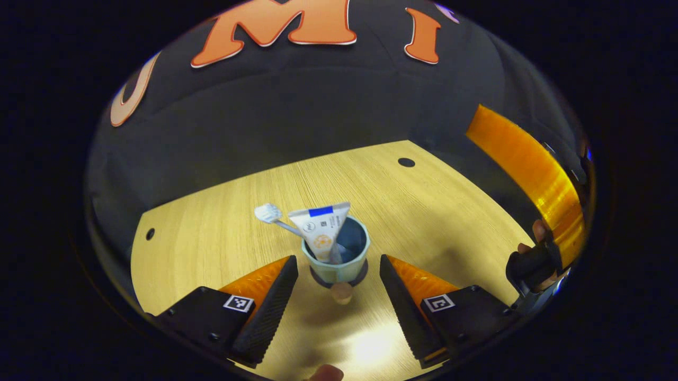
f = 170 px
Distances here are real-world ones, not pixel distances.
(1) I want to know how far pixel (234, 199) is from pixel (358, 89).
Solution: 0.407 m.
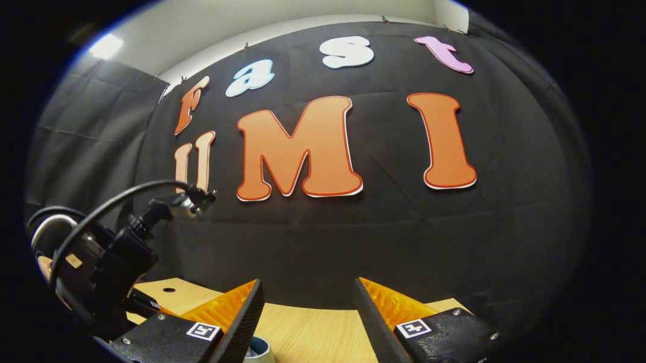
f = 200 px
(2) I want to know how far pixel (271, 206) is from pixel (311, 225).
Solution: 0.126 m.
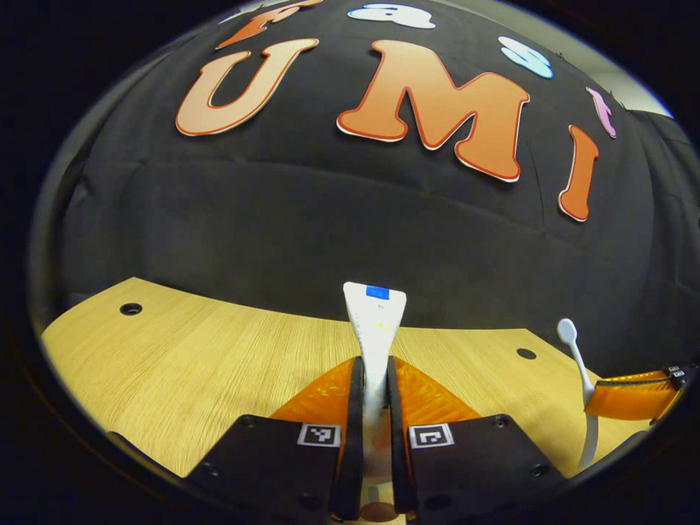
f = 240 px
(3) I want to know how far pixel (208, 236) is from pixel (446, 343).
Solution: 0.529 m.
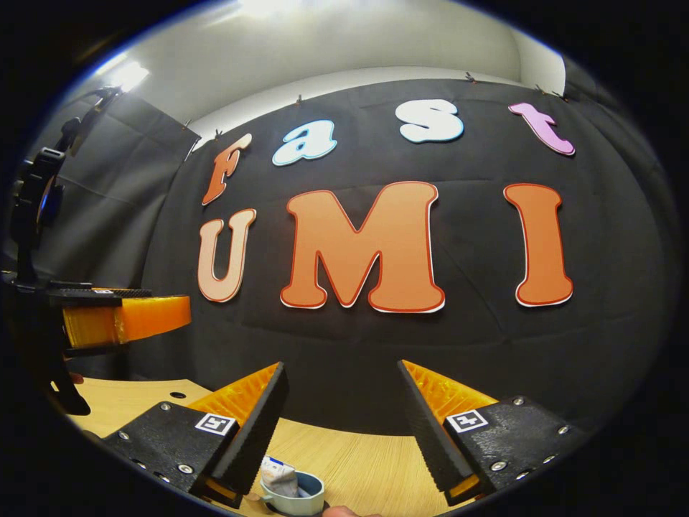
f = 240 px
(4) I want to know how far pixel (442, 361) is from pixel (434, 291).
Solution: 0.151 m.
